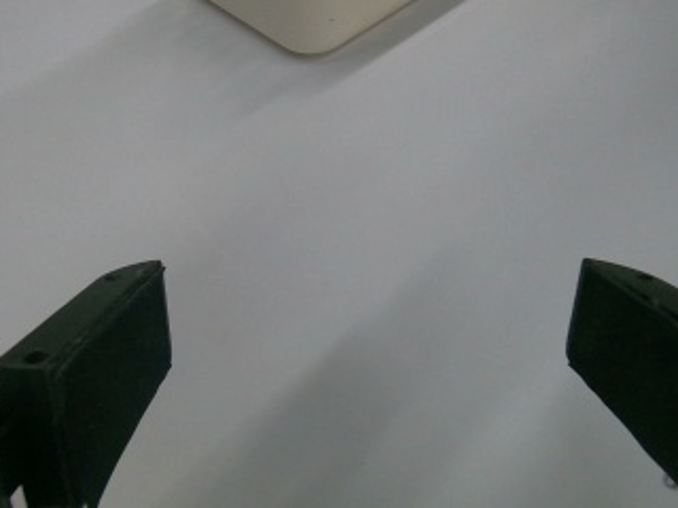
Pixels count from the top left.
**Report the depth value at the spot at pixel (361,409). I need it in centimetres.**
14.3 cm

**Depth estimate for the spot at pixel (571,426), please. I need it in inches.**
5.4 in

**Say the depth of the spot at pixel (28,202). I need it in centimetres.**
19.7 cm

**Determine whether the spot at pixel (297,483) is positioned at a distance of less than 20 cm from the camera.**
Yep

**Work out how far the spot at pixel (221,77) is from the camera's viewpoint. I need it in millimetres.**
236 mm

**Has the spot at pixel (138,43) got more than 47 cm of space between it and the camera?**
Nope

